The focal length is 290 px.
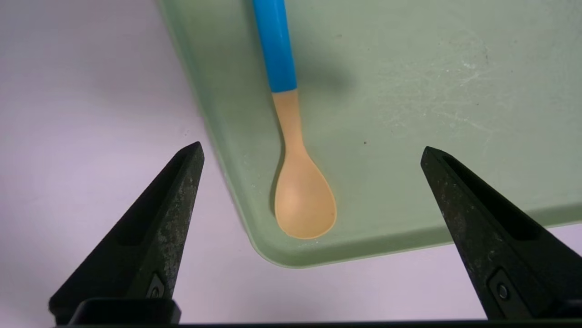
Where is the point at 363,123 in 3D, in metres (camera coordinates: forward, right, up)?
(0.178, 0.044, 0.026)

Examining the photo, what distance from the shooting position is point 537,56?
159mm

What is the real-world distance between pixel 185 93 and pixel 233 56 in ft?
0.124

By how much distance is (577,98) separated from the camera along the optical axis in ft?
0.559

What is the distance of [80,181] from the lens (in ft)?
0.662

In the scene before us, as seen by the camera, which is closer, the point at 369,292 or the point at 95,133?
the point at 95,133

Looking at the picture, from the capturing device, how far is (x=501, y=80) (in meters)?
0.166

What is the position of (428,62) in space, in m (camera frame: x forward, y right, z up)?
(0.161, 0.076, 0.057)

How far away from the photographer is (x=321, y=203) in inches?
7.74

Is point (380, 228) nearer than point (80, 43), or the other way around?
point (80, 43)

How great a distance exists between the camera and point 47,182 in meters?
0.203

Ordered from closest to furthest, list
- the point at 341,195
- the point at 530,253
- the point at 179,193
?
the point at 530,253 → the point at 179,193 → the point at 341,195

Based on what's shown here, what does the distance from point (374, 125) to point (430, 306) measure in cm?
18.8

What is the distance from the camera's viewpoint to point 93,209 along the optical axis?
0.213 metres

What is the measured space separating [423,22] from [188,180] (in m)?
0.141

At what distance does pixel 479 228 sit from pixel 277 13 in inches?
4.67

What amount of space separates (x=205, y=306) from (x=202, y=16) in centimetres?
23.4

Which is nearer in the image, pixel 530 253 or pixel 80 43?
pixel 530 253

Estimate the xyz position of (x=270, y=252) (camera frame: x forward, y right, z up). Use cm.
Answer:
(22.2, -1.5, -6.5)

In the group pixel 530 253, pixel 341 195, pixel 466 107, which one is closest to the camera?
pixel 530 253

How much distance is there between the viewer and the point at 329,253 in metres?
0.224

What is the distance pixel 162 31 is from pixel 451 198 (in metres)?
0.161

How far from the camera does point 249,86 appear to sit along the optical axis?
0.551 ft
